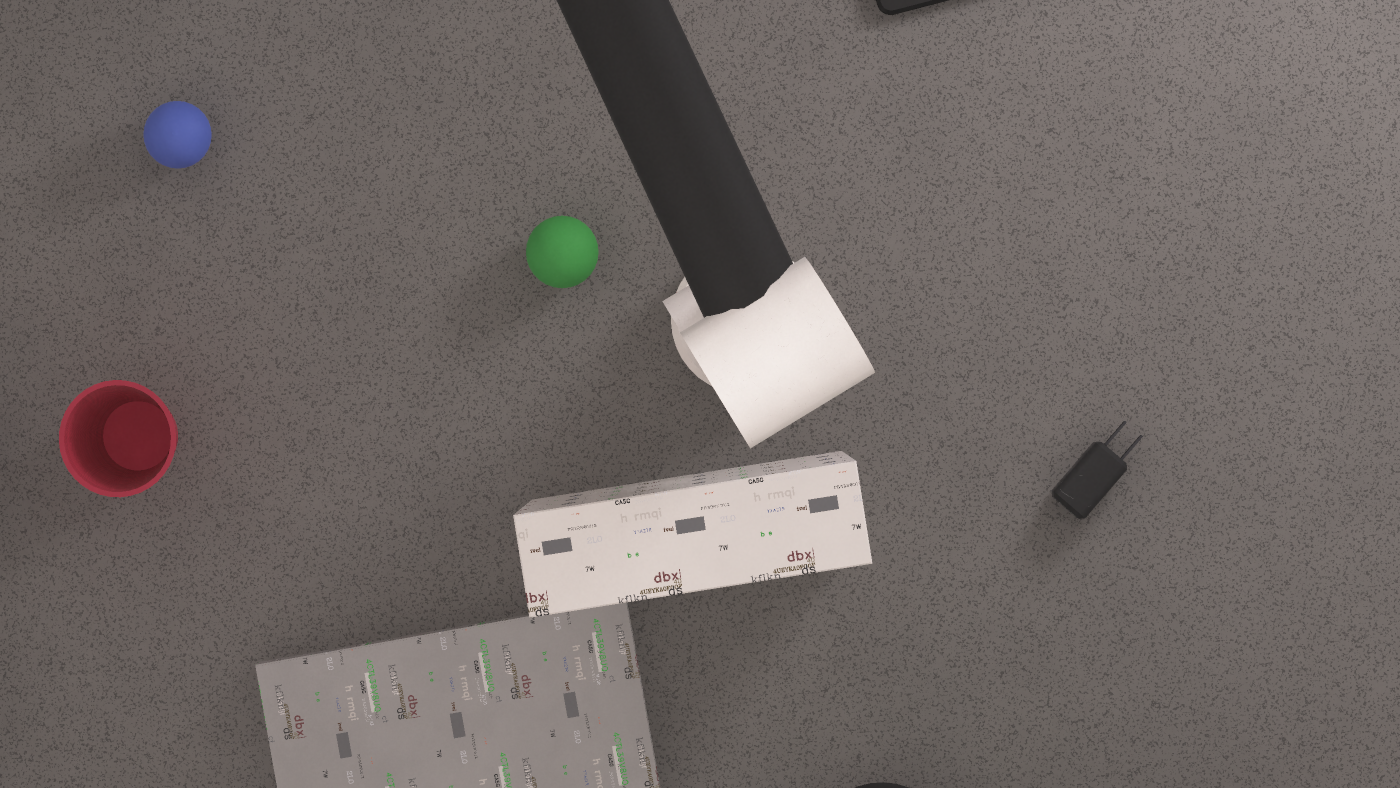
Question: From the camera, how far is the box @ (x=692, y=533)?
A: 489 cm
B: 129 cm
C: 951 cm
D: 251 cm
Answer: D

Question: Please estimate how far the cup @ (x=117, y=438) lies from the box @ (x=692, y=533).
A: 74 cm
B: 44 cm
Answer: B

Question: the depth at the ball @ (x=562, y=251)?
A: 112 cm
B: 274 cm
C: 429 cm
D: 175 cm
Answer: B

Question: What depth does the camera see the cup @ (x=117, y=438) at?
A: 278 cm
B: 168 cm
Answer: A

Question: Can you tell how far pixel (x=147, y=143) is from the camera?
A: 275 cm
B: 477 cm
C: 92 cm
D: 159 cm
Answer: A

